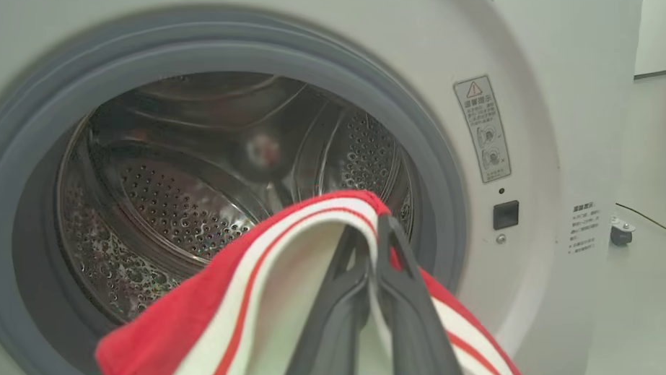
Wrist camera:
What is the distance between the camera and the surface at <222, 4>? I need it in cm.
roughly 17 cm

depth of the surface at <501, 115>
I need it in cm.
roughly 22 cm

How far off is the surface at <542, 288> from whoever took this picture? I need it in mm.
roughly 279 mm

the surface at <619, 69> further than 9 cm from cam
yes

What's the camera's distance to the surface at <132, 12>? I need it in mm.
roughly 169 mm

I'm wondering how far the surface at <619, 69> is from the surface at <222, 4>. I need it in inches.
roughly 10 in

